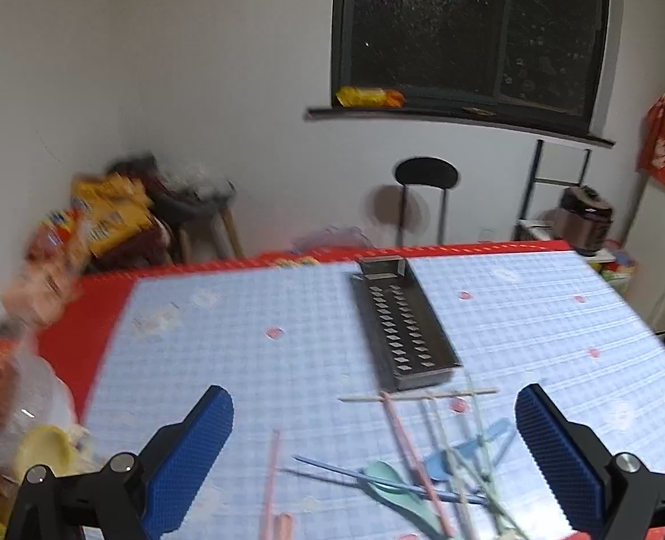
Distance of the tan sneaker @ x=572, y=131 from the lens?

This image doesn't seem to have a tan sneaker in it.

Measure how much further back the spot at x=505, y=49 is relative to the spot at x=167, y=341.

68.9 cm.

Find any snack bags and give the pixel.

x=105, y=216

